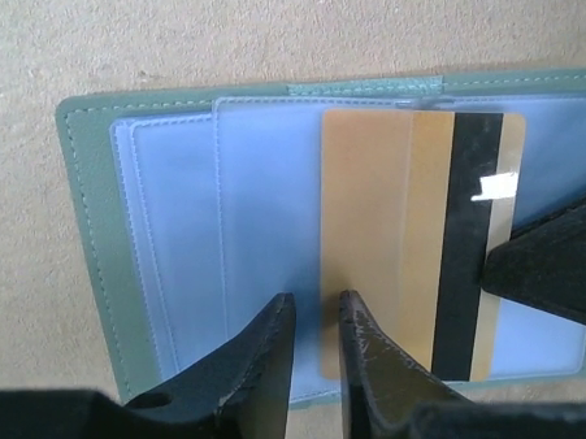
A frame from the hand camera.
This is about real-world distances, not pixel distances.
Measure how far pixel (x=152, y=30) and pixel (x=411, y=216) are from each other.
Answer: 8.6 cm
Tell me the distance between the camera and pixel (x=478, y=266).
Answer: 15.1 cm
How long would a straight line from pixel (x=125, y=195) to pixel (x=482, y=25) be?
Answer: 11.1 cm
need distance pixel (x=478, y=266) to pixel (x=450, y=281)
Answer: 1.0 cm
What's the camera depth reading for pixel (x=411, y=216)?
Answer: 14.6 cm
